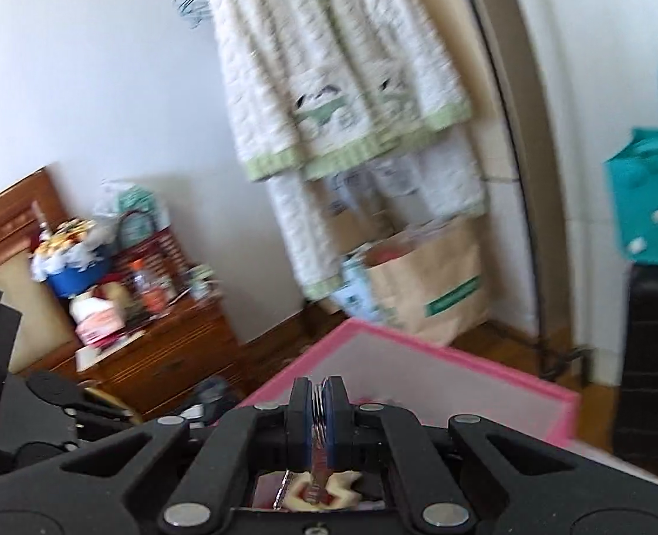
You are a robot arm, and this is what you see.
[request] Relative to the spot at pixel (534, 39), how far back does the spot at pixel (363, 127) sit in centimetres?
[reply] ~19 centimeters
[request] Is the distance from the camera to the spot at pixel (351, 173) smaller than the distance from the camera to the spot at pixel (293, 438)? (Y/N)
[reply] N
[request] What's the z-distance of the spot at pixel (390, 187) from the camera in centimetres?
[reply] ~147 centimeters
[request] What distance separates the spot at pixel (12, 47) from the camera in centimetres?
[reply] ~104 centimeters
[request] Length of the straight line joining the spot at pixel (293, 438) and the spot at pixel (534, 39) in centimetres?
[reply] ~94 centimeters
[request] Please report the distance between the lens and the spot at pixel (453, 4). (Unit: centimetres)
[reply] ~93 centimeters
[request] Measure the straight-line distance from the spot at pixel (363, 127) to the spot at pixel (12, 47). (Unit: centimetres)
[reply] ~121 centimeters
